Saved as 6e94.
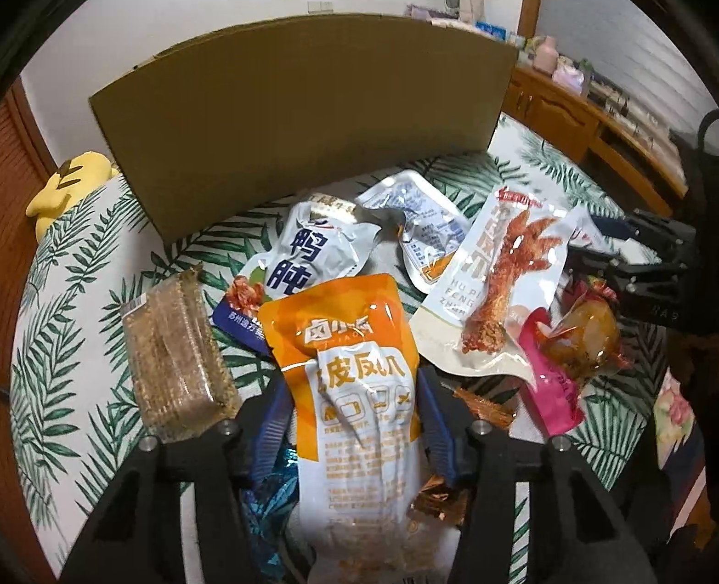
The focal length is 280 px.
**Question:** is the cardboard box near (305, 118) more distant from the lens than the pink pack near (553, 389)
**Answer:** yep

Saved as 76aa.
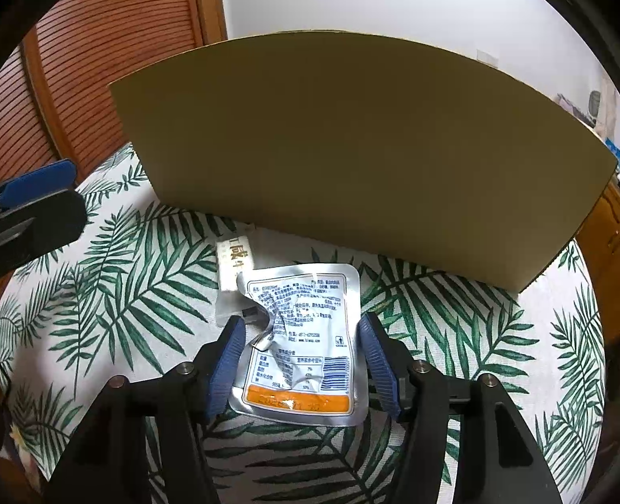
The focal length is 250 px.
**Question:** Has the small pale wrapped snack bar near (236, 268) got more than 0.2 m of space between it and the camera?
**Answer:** nope

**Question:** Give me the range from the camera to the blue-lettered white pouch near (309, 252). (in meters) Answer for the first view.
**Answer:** 0.136 m

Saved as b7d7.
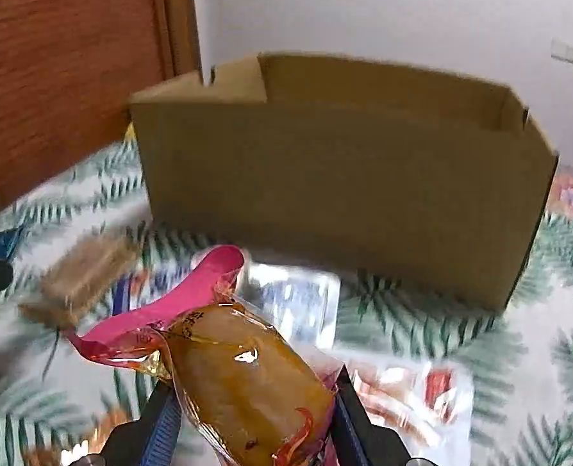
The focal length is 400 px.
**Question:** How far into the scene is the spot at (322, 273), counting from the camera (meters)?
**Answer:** 0.293 m

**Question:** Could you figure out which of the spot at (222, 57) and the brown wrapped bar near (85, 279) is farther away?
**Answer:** the spot at (222, 57)

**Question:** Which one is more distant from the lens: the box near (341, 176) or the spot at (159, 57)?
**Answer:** the spot at (159, 57)

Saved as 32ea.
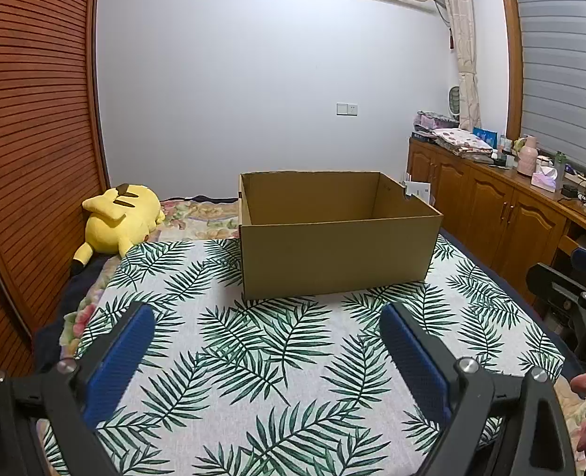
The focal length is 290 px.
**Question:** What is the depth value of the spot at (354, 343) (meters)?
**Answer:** 0.346 m

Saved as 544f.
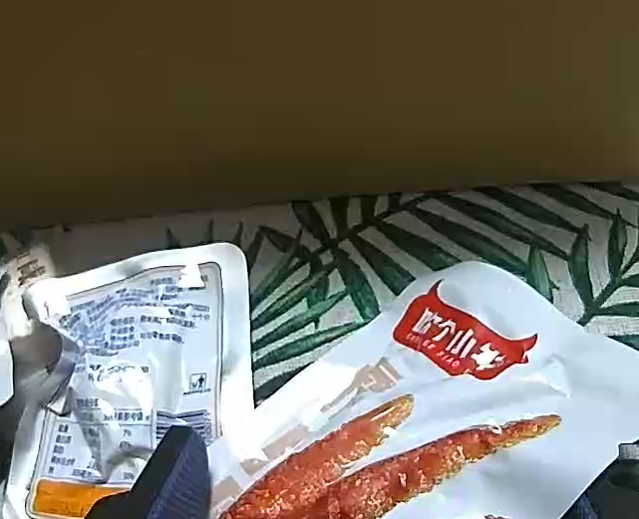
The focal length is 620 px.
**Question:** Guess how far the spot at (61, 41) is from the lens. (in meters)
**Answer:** 0.152 m

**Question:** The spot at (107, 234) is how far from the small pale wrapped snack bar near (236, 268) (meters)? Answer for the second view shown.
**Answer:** 0.159 m

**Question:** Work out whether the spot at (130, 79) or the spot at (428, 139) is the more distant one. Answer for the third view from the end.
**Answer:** the spot at (130, 79)

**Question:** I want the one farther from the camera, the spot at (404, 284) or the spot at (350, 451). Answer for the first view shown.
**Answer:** the spot at (404, 284)

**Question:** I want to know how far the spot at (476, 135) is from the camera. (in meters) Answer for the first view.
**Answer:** 0.222 m

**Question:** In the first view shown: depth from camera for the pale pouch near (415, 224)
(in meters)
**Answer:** 0.159 m

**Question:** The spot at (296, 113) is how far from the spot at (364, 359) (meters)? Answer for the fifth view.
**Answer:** 0.071 m

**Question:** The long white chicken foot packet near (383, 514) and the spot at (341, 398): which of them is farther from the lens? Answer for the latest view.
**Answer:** the spot at (341, 398)

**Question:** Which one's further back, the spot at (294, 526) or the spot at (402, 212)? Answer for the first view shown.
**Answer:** the spot at (402, 212)

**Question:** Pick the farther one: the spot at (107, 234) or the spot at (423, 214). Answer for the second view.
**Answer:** the spot at (107, 234)

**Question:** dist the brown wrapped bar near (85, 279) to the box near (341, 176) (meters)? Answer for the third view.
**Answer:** 0.193 m

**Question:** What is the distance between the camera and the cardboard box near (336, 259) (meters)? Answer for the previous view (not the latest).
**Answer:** 0.403 m

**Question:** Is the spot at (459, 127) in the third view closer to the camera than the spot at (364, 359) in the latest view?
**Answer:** nope

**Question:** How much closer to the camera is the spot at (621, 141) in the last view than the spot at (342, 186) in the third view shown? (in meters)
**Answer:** 0.103 m

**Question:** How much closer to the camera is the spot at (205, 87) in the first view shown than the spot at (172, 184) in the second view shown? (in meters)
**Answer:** 0.066 m

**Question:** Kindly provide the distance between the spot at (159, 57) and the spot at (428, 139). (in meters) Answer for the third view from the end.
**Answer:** 1.147 m

